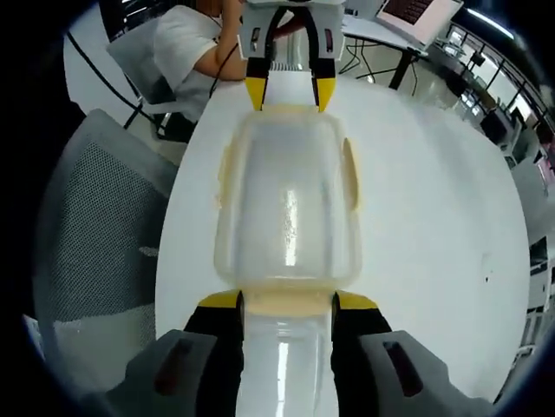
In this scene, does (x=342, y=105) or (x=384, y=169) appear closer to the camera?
(x=384, y=169)

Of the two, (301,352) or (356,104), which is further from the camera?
(356,104)

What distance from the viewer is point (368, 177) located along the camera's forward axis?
0.248m

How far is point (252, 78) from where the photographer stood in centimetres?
14.4

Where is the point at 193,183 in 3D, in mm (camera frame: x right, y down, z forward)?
(-130, -40, 243)

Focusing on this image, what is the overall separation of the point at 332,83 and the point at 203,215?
21.9 cm

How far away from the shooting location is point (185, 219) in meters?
0.223

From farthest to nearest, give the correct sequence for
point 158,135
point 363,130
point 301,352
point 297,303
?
point 158,135 > point 363,130 > point 301,352 > point 297,303

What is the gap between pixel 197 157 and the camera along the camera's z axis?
0.851 ft

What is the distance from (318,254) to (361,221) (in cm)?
7.3

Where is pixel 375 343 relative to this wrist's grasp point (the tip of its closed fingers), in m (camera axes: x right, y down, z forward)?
(0.024, -0.005, -0.078)

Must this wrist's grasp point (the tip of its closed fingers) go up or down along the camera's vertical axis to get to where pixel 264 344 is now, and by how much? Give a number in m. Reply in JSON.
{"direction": "down", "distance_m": 0.097}

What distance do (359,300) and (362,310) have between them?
13mm

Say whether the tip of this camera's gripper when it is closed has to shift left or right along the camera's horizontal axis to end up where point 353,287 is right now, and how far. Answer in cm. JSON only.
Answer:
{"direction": "right", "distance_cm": 7.1}

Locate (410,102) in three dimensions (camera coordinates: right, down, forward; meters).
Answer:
(0.343, -0.293, 0.343)

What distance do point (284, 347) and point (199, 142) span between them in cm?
32.6

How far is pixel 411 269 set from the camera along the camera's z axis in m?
0.199

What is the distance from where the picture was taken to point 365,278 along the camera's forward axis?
7.79 inches

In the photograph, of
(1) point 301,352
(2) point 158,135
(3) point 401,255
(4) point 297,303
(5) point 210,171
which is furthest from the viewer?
(2) point 158,135

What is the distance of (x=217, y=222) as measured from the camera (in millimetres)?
222

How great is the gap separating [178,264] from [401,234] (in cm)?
30.1

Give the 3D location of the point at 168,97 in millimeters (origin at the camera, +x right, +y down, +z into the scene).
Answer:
(-425, -421, 485)

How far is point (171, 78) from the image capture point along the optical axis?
1.409 feet

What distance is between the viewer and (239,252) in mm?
207

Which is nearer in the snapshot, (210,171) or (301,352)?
(301,352)

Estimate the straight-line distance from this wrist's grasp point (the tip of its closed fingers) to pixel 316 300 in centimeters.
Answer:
1.8

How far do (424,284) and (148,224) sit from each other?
443mm
